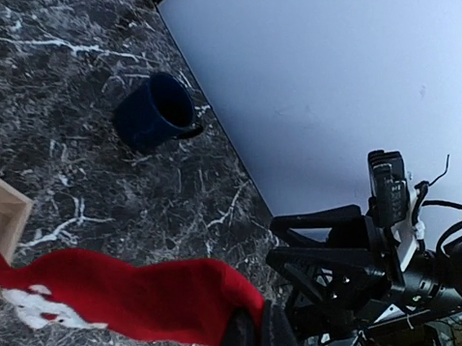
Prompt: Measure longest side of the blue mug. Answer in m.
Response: approximately 0.116 meters

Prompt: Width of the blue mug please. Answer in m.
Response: approximately 0.081 meters

